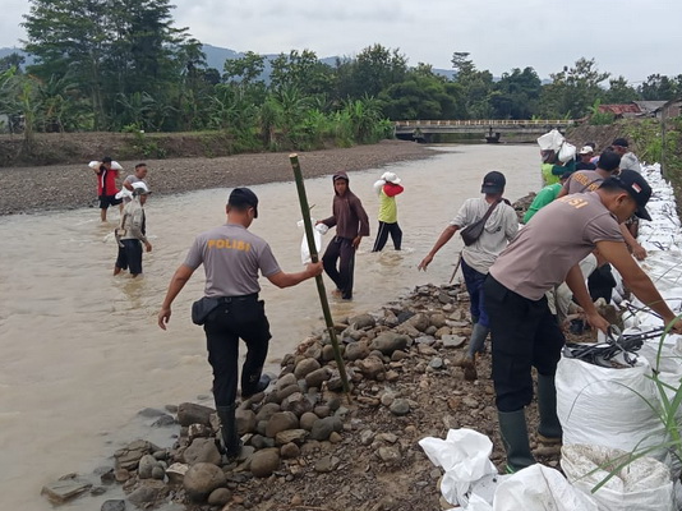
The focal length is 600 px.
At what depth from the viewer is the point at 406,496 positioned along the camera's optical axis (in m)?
3.24

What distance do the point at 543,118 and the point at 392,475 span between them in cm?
6618

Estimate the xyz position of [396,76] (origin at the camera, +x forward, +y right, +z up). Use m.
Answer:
(60.94, 5.66, 18.30)

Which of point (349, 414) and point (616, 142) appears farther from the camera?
point (616, 142)

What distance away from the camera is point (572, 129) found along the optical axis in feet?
126

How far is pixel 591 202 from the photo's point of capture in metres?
2.86

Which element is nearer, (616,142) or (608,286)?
(608,286)

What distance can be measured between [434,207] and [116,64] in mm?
27442

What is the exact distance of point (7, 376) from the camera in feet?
18.8

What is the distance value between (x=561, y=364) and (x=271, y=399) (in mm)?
2540

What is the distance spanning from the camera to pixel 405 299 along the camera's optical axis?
772cm

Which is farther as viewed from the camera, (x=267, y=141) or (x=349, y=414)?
(x=267, y=141)

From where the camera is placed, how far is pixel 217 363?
3.87 metres

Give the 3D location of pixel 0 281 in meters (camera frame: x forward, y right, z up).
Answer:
(9.08, -5.09, -0.39)

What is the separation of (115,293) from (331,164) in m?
22.8

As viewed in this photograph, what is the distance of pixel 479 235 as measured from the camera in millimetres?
4757

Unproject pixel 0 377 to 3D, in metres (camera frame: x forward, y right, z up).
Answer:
(5.70, -3.18, -1.14)

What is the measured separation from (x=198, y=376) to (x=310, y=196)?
14744 millimetres

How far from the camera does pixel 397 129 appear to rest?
55828mm

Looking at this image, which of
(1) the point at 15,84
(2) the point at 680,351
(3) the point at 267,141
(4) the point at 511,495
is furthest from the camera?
(3) the point at 267,141

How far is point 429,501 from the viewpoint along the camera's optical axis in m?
3.11

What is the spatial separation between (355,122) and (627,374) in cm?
4368

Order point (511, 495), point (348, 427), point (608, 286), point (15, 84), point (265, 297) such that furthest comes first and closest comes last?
point (15, 84) > point (265, 297) > point (608, 286) > point (348, 427) > point (511, 495)
